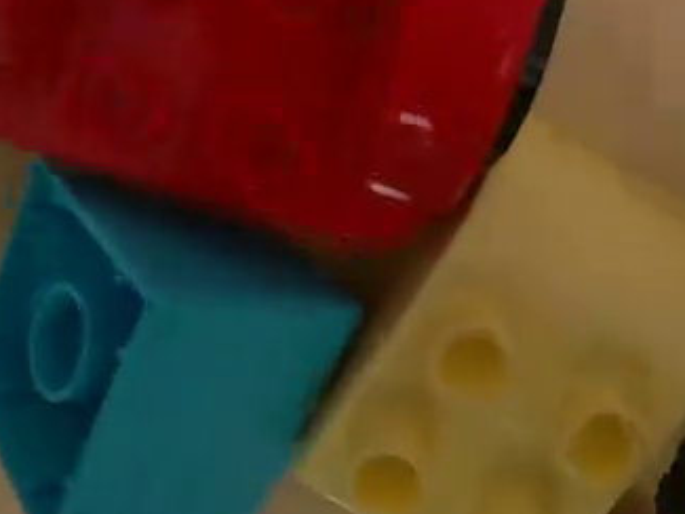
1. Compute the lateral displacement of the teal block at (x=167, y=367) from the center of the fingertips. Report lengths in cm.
left by 1.4
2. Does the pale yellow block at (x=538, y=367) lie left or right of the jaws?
right
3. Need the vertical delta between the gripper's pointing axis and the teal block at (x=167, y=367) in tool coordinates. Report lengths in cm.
up by 1.9
